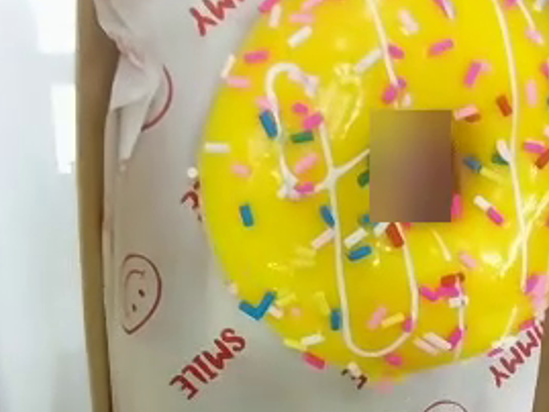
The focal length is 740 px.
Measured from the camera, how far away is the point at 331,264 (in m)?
0.140

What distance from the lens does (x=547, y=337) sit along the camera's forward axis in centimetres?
19.1

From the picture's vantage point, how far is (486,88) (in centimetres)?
13.7

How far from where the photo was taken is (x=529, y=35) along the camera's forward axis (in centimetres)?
13.8

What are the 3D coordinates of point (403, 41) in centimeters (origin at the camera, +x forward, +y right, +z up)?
(13.2, 2.4, 3.0)

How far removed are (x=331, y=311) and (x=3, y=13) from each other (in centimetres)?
9.3

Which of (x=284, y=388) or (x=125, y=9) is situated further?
(x=284, y=388)

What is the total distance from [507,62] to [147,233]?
84 millimetres

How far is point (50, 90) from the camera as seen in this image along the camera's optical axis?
0.501 ft

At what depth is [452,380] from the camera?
0.192m

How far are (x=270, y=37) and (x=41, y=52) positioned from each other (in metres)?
0.051

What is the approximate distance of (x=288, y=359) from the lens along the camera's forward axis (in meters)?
0.180

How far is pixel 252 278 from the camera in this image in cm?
14.4

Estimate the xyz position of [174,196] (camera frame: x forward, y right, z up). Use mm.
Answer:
(162, -22, 2)

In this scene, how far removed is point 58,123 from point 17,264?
33mm

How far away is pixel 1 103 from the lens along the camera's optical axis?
150 mm

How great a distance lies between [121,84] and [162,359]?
65 mm

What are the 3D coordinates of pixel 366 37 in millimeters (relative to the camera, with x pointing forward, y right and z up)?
(131, 17, 31)

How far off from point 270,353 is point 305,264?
1.82 inches
